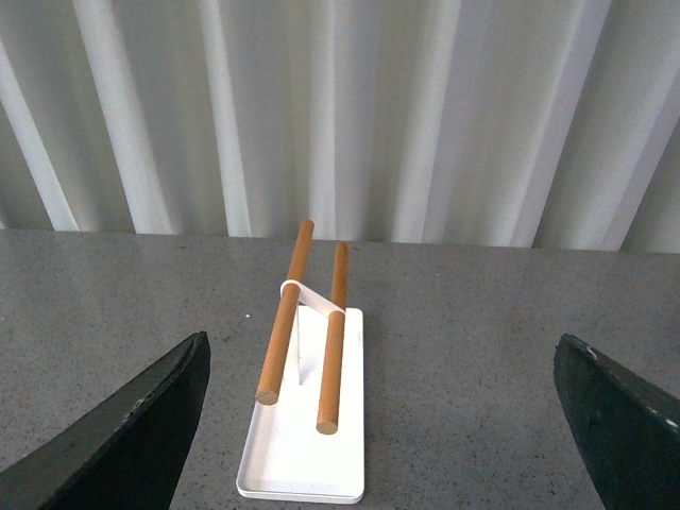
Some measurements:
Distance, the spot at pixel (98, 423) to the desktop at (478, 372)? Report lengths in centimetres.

Around 45.4 centimetres.

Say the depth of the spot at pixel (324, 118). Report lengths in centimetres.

It's 59.5 centimetres away.

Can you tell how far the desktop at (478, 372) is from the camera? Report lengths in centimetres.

Approximately 46.7 centimetres.

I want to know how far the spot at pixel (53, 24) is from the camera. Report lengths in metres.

It's 0.556 metres away.

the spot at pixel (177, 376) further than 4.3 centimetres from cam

yes

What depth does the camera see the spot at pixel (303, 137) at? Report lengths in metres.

Maybe 0.637 metres.

